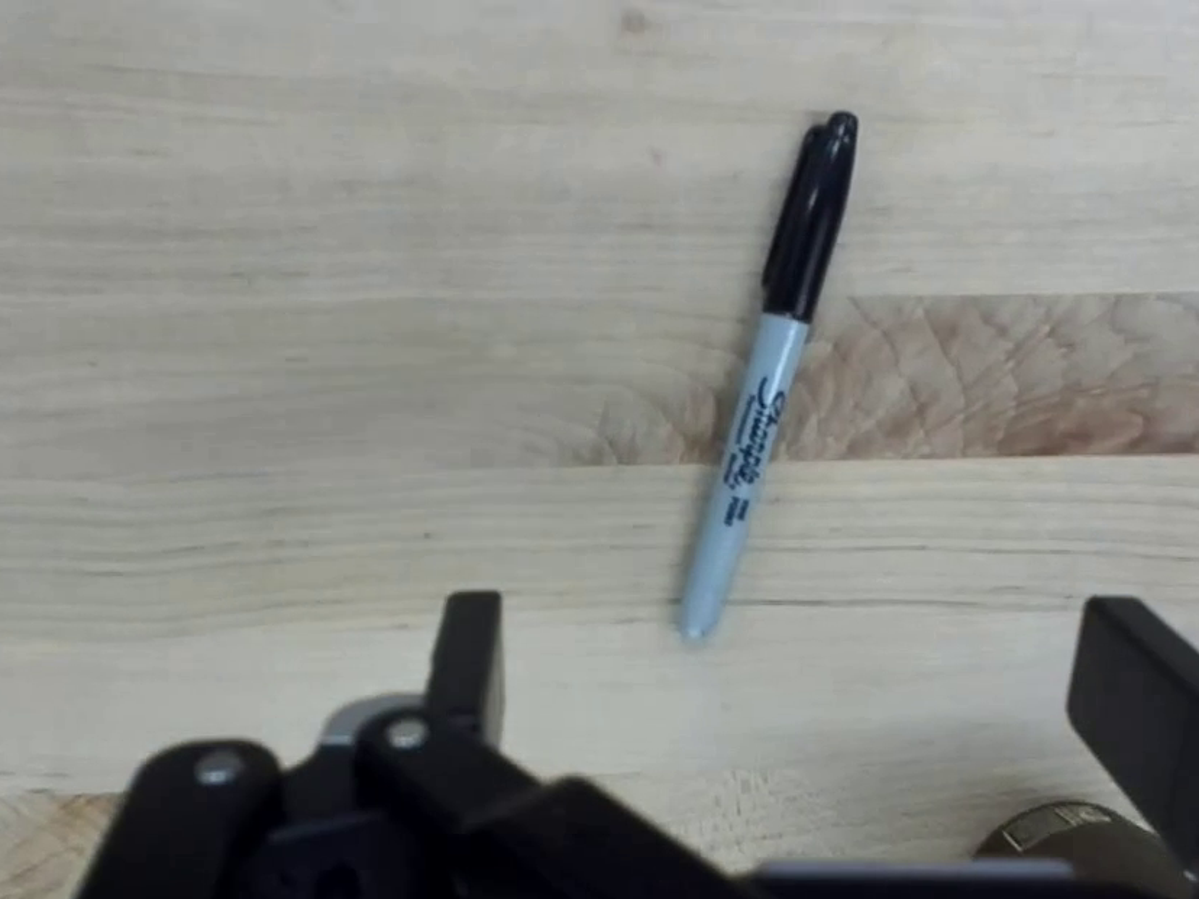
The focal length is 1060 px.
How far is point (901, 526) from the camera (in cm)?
28.4
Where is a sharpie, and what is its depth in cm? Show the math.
Position in the image: (827, 154)
Edge pixels: (686, 639), (841, 111)
Span in pixels = √((841 − 686)² + (639 − 111)²) = 550 px
True span ≈ 13.7 cm
Distance from the camera = focal length × true span / span in pixels = 1060 × 13.7 / 550 = 26.4 cm
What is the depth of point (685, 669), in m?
0.29
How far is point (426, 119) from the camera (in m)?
0.26
